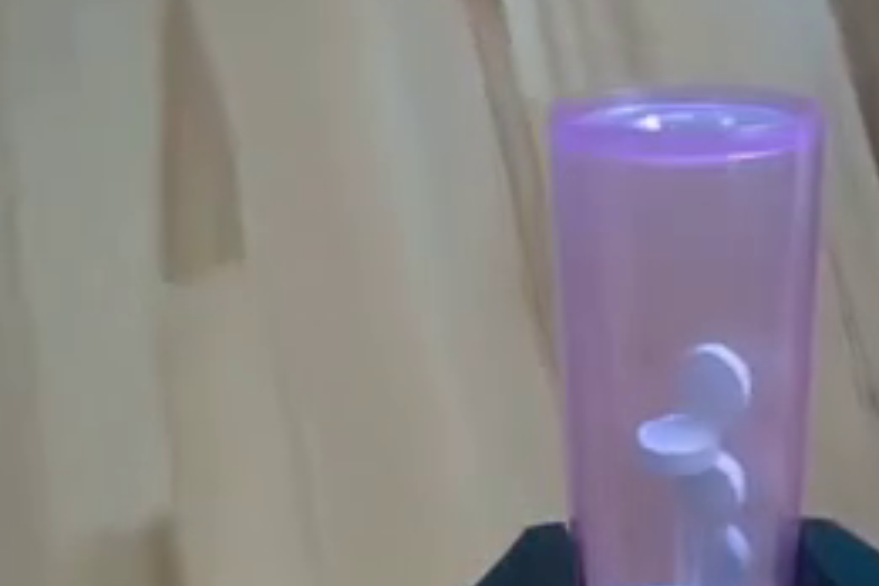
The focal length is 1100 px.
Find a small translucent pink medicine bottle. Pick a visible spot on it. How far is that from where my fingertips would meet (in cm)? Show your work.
Where the fingertips would meet: at (693, 568), depth: about 10.9 cm
Small translucent pink medicine bottle: at (681, 163), depth: about 9.5 cm
Forward = object depth - fingertip depth = 9.5 - 10.9 = -1.4 cm
Right of the fingertips: about -0.2 cm
Down from the fingertips: about -3.7 cm
Total distance = sqrt(forward^2 + right^2 + down^2) = sqrt((-1.4)^2 + (-0.2)^2 + (-3.7)^2) = 4.0 cm
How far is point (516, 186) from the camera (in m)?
0.309
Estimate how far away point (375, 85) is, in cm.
32.7
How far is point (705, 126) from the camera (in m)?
0.097
